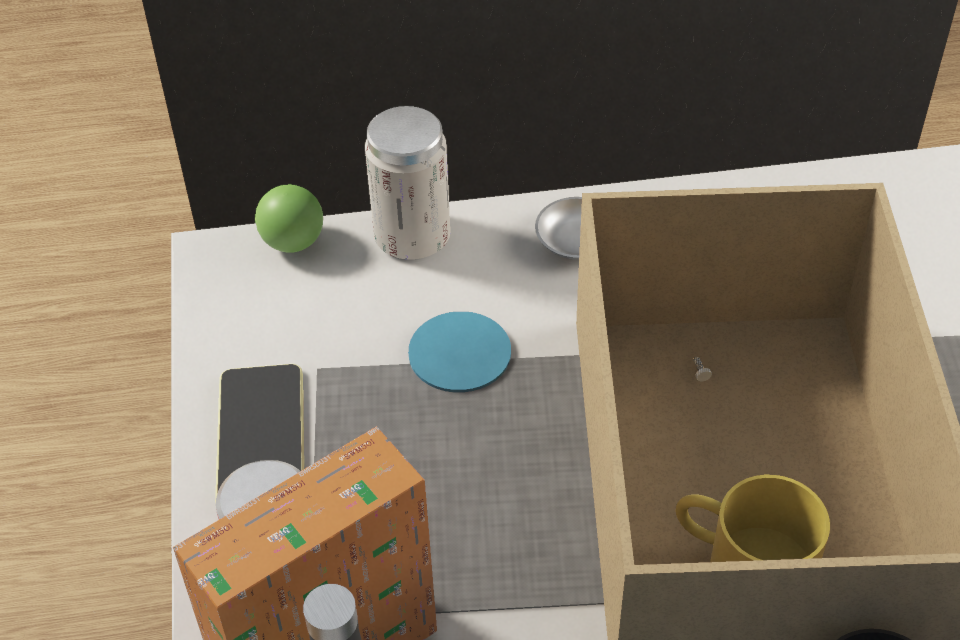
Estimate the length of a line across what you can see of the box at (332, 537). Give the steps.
Real size ~ 18.4 cm
Edge pixels: (174, 551), (428, 530)
Size in the image = sqrt((428 - 174)**2 + (551 - 530)**2) = 255 px
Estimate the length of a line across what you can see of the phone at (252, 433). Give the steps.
Real size ~ 7.6 cm
Edge pixels: (218, 433), (303, 433)
Size in the image = 303 - 218 = 85 px
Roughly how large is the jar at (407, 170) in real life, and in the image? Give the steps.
Real size ~ 15.2 cm
Edge pixels: (401, 106), (416, 258)
Size in the image = sqrt((416 - 401)**2 + (258 - 106)**2) = 153 px
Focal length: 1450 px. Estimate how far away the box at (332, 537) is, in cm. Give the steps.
Depth = focal length * real size / size in the image = 1450 * 18.4 / 255 = 104.6 cm
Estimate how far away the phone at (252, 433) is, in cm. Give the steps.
Depth = focal length * real size / size in the image = 1450 * 7.6 / 85 = 129.6 cm
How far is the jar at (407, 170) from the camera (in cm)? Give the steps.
Depth = focal length * real size / size in the image = 1450 * 15.2 / 153 = 144.1 cm
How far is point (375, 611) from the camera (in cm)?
107.2
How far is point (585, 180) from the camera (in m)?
1.818
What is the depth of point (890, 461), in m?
1.231
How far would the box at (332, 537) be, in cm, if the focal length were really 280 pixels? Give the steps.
Depth = focal length * real size / size in the image = 280 * 18.4 / 255 = 20.2 cm
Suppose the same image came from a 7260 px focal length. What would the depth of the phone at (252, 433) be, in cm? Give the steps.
Depth = focal length * real size / size in the image = 7260 * 7.6 / 85 = 649.1 cm
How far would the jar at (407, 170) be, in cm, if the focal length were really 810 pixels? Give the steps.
Depth = focal length * real size / size in the image = 810 * 15.2 / 153 = 80.5 cm
